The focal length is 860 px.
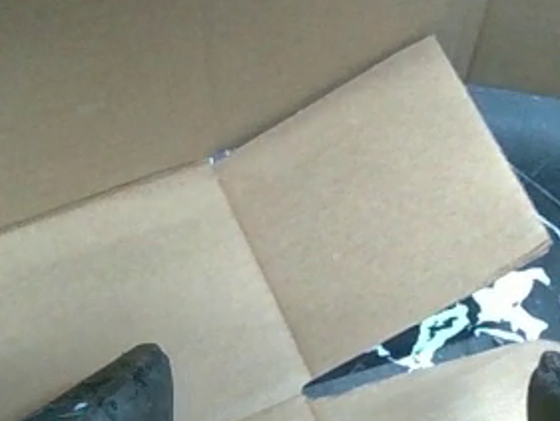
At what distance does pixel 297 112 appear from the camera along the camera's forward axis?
0.200 m

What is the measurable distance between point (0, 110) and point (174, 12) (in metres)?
0.036

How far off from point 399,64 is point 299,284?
0.052m

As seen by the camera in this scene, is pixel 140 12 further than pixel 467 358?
No

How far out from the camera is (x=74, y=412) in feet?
0.377

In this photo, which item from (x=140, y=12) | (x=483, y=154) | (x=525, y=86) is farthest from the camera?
(x=525, y=86)

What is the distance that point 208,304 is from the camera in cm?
19.0

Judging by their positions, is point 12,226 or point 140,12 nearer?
point 140,12

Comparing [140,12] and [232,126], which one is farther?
[232,126]

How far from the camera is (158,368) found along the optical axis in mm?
145

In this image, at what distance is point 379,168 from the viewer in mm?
187

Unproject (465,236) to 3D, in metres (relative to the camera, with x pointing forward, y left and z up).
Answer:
(0.176, -0.038, -0.005)

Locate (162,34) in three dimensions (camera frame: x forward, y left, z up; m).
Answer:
(0.163, 0.021, 0.032)

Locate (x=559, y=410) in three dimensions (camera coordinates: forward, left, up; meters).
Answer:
(0.126, -0.042, -0.030)

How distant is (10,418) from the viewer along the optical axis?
0.175 metres

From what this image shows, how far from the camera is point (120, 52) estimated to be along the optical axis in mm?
163

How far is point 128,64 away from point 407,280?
7.1cm

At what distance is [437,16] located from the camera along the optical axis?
0.192 metres

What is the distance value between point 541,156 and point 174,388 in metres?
0.109

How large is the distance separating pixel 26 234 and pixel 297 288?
0.061 meters

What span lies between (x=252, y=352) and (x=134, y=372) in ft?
0.174

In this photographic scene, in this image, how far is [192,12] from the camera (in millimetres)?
162

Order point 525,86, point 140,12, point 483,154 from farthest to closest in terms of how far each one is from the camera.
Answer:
point 525,86
point 483,154
point 140,12
